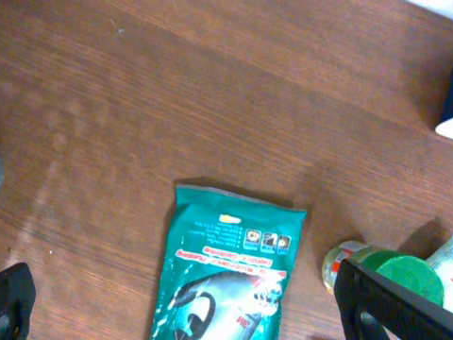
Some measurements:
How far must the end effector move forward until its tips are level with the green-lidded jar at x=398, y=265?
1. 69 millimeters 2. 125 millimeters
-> 2.
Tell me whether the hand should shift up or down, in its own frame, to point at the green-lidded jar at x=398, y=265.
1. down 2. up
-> 1.
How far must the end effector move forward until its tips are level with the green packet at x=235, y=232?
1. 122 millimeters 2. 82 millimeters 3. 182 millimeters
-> 3.
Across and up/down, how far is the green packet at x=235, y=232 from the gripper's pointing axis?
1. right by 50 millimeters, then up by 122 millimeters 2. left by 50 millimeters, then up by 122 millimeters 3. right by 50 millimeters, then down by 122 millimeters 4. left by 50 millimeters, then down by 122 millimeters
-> 3.
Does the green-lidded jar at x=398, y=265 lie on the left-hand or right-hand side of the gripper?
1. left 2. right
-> 2.
